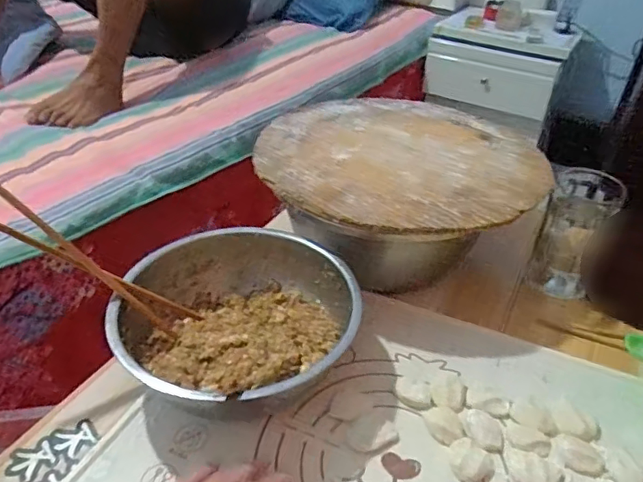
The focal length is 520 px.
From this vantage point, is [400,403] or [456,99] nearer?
[400,403]

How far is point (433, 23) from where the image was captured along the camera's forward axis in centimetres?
182.0

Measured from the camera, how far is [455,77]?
69.79 inches

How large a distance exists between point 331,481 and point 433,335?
0.676 feet

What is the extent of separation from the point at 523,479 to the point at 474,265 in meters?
0.285

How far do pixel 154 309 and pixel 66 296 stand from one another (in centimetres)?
42.5

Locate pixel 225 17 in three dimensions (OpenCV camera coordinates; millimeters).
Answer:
(-259, -603, 1417)

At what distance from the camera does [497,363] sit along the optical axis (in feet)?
1.786

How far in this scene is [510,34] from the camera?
1.731 metres

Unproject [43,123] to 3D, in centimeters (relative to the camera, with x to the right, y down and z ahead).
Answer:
(-55.3, -23.5, 105.6)

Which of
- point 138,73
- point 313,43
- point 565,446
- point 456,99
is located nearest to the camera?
point 565,446

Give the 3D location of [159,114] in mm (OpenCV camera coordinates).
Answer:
(-346, -273, 1130)

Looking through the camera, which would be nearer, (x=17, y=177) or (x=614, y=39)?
(x=17, y=177)

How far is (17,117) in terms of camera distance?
1.045 meters

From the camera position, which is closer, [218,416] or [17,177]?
[218,416]

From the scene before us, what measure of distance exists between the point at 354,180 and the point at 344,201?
0.152 ft

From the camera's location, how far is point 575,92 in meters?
1.836

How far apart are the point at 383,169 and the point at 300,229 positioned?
122mm

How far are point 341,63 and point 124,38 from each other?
1.892ft

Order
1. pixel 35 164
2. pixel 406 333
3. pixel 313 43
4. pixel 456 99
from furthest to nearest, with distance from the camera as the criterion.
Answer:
pixel 456 99 → pixel 313 43 → pixel 35 164 → pixel 406 333

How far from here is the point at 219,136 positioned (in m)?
1.068

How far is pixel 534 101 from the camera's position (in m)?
1.680

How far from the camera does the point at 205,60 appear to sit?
4.580 ft
